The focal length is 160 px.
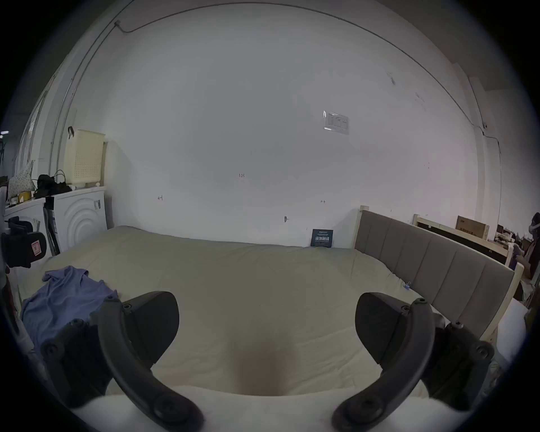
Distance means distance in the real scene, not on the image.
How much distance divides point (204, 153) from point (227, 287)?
0.882 metres

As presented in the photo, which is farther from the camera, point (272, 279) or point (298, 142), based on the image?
point (298, 142)

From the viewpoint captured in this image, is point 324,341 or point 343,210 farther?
point 343,210

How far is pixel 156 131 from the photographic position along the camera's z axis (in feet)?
3.007

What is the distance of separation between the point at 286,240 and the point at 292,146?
691mm

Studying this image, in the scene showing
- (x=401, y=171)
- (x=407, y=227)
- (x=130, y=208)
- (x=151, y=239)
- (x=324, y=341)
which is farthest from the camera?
(x=401, y=171)

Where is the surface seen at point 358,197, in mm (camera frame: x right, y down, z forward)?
(716, -153, 1172)

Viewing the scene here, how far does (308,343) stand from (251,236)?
86.6 centimetres

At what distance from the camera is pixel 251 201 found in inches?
43.48

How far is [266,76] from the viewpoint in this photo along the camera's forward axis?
2.997 feet

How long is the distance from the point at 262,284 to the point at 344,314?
0.347 metres

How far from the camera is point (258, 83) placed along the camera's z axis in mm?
923

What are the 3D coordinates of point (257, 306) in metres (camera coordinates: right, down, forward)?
(-0.043, 0.312, 0.501)

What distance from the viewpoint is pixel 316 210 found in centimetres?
116.3

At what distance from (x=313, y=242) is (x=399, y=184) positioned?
1.046 meters

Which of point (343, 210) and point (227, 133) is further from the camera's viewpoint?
point (343, 210)

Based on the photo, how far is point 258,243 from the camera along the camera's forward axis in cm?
108.4

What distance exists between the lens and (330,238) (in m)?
1.208

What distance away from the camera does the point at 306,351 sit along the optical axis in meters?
0.322

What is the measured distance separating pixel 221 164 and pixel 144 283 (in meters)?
0.857

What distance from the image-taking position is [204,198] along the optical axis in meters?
1.068

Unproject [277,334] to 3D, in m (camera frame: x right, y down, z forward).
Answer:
(0.021, 0.344, 0.382)

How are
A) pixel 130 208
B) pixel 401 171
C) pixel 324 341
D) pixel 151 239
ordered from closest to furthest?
pixel 324 341 → pixel 151 239 → pixel 130 208 → pixel 401 171
